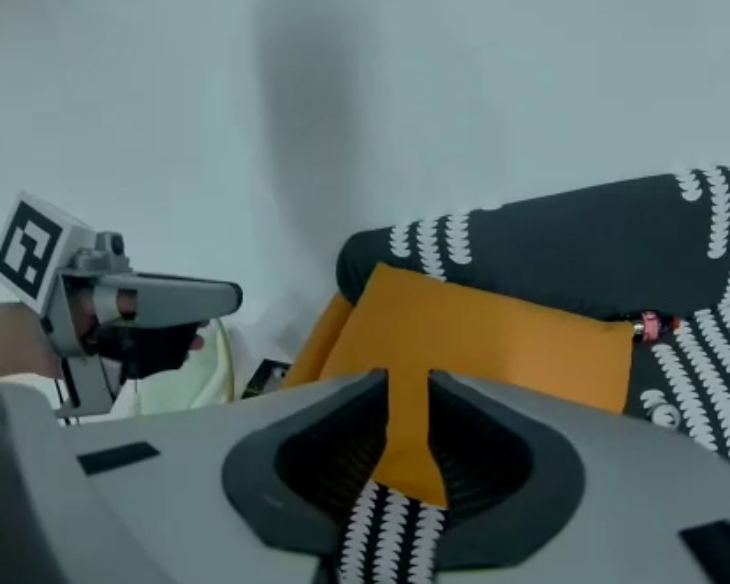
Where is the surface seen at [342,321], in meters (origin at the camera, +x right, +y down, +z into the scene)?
(-0.056, 0.072, 0.663)

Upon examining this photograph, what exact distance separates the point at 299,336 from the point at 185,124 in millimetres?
918

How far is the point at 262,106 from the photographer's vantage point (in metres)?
0.50

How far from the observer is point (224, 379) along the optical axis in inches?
25.55

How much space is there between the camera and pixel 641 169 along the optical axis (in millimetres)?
293

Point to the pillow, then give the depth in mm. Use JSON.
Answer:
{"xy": [486, 335], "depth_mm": 414}

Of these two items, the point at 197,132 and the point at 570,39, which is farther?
the point at 197,132

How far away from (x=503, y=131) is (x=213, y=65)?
0.68 m

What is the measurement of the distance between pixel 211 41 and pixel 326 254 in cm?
62.9

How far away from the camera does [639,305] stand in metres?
0.38

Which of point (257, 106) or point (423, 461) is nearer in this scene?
point (423, 461)

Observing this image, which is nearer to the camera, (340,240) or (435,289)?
(435,289)

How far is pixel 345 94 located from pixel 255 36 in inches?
9.81

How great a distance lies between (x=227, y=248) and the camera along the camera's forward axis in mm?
957

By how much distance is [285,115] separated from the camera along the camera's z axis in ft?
1.64

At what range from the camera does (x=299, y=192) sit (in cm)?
64.0

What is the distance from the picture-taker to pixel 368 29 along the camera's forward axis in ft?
1.05

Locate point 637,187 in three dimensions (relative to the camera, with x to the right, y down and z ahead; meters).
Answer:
(0.489, -0.166, 0.306)
